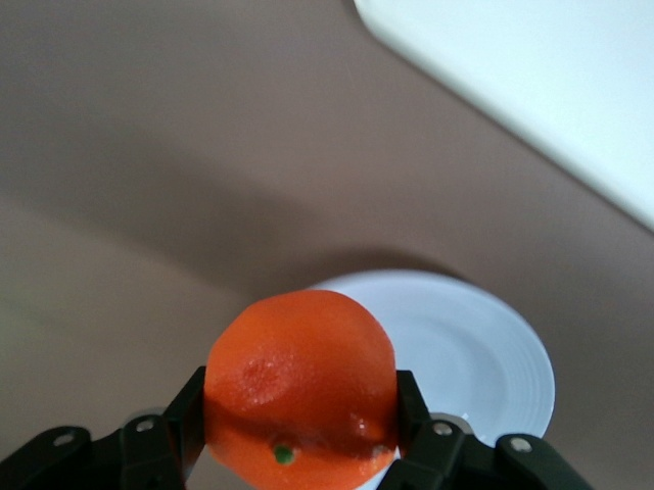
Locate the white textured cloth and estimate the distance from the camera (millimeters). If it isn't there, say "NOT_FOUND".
NOT_FOUND

Who is nearer to the camera, the spot at pixel x=590, y=421 or the bright orange? Reply in plain English. If it isn't there, say "NOT_FOUND".
That's the bright orange.

